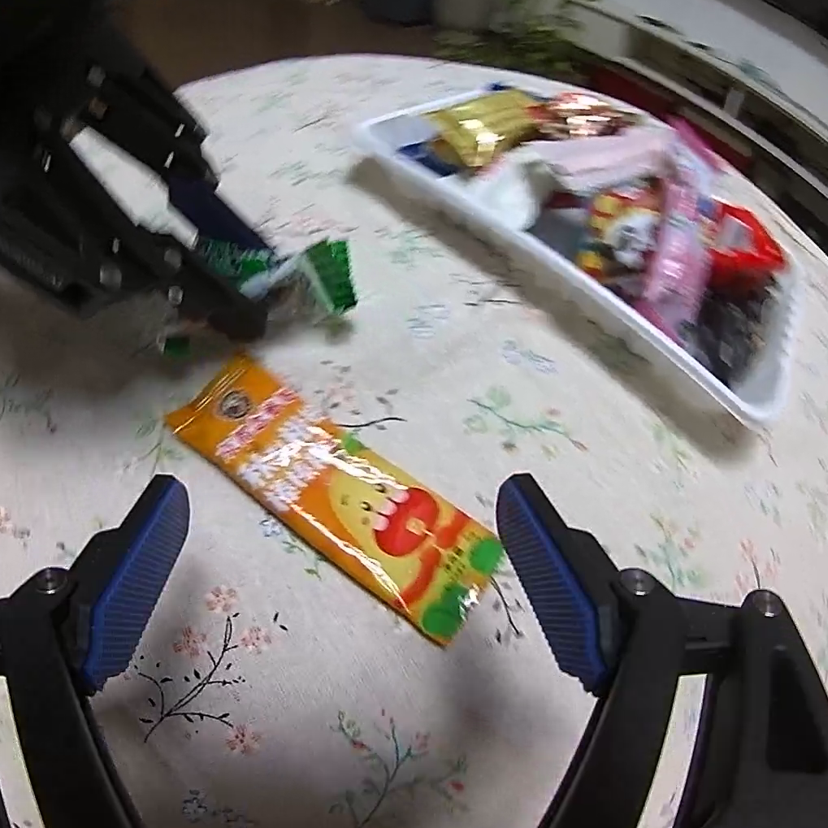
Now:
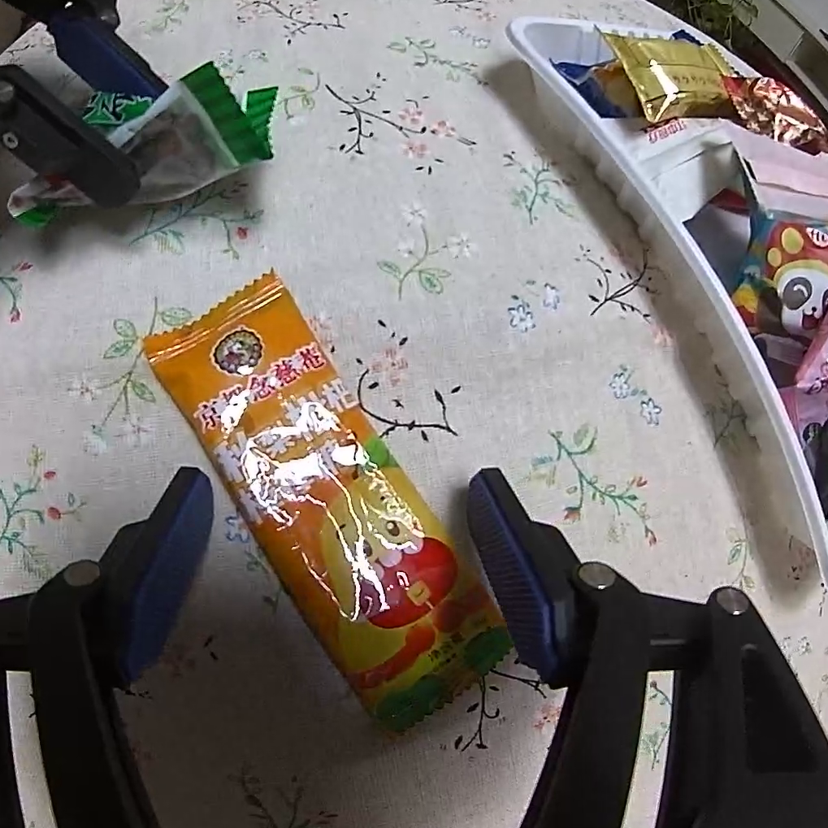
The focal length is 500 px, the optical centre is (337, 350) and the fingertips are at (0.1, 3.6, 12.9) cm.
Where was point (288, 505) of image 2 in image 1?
[303, 492]
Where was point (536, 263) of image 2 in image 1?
[422, 294]
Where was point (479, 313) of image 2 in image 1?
[392, 336]
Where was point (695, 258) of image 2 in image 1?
[541, 251]
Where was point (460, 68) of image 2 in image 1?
[328, 176]
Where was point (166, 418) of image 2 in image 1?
[195, 467]
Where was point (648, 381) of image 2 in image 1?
[535, 345]
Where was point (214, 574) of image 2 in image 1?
[262, 566]
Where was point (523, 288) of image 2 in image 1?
[418, 312]
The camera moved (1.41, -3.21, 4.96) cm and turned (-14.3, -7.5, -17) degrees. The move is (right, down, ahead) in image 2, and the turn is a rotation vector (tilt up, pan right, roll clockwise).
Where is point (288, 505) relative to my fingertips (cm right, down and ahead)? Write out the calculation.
Match in image 1: (303, 492)
Lens distortion: small
With the camera's turn undone = (303, 492) rotated by (14.3, 7.5, 17) degrees = (348, 359)
Shift in y = 359 - 505 = -146 px
Pixels from centre = 359 - 350 = 9 px
Depth = (focal length · move down - pixels from centre · move ahead) / shift = (500 · (-3.21) - 9 · 4.96) / (-146) = (-1605 - 44.64) / (-146) = -1649.64 / (-146) = 11.3 cm
Right of the camera = (x - centre x) · depth / focal length = (288 - 337) · 11.3 / 500 = -1.1 cm
Down from the camera = (y - centre y) · depth / focal length = (505 - 350) · 11.3 / 500 = 3.5 cm
Offset = (right, down, depth) - fingertips = (-1.1, 3.5, 11.3) - (0.1, 3.6, 12.9) = (-1.2, -0.1, -1.6) cm
Would closing now pinch that exact spot? yes
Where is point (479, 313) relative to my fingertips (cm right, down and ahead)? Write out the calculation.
Match in image 1: (392, 336)
Lens distortion: small
With the camera's turn undone = (392, 336) rotated by (14.3, 7.5, 17) degrees = (483, 236)
Shift in y = 236 - 313 = -77 px
Pixels from centre = 236 - 350 = -114 px
Depth = (focal length · move down - pixels from centre · move ahead) / shift = (500 · (-3.21) - (-114) · 4.96) / (-77) = (-1605 - (-565.44)) / (-77) = -1039.56 / (-77) = 13.5 cm
Right of the camera ≈ 4.0 cm
Down from the camera ≈ -1.0 cm
Offset = (right, down, depth) - fingertips = (4.0, -1.0, 13.5) - (0.1, 3.6, 12.9) = (3.9, -4.6, 0.6) cm
Would closing now pinch that exact spot? no
